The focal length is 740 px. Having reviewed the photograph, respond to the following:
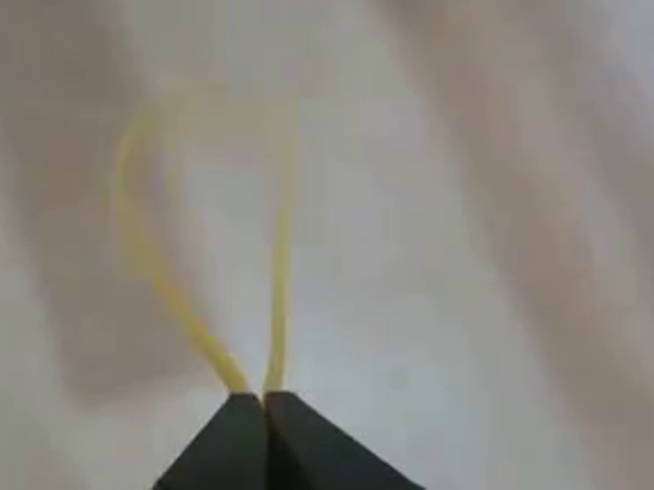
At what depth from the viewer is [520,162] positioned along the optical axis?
0.820 ft

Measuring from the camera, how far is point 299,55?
0.794 feet

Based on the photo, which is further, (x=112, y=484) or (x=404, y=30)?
(x=404, y=30)

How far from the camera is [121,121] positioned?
0.214 m

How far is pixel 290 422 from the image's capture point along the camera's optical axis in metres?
0.094

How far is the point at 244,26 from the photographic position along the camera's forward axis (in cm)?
24.0

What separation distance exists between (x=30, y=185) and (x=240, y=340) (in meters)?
0.073

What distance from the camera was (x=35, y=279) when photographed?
0.618 ft

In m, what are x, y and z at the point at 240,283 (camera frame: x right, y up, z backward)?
(-0.025, -0.011, -0.206)

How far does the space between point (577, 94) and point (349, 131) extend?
0.082 metres

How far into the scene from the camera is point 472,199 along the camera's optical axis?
0.239m

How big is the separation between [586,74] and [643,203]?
4.9 cm

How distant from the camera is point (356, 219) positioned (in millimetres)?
225

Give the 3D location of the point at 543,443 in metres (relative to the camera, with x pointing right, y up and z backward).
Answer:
(0.058, -0.055, -0.214)

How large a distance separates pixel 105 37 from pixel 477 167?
0.122 meters

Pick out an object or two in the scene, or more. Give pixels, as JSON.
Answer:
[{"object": "thin yellow rubber band", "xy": [201, 222]}]

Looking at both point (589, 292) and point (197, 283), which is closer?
point (197, 283)

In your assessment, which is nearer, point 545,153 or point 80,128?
point 80,128
